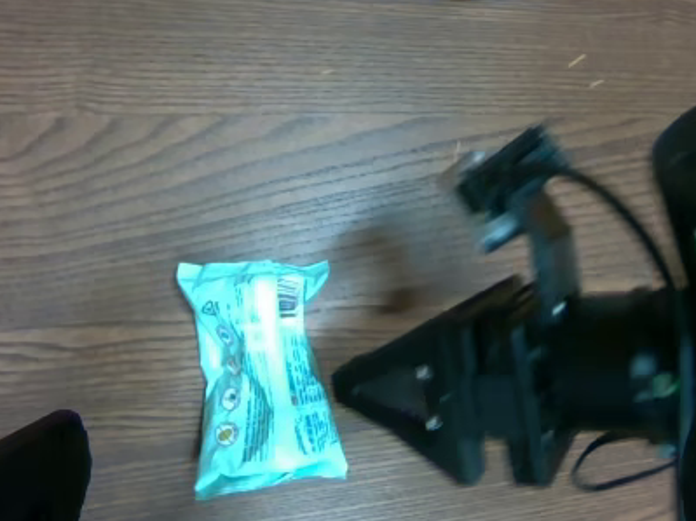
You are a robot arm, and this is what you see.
distance the surface at 217,377 to the surface at 557,229 (millimetres):
202
Euclidean the surface at 266,39–the surface at 344,61 (millimetres):
53
the surface at 266,39 depth from viewpoint (millimetres):
366
sensor-to-surface at 348,25 distance (millimetres):
379
the surface at 557,229 depth (millimetres):
221
estimated depth of the surface at 539,81 (millimetres):
406
more remote of the surface at 217,377 and the surface at 344,61:
surface at 344,61
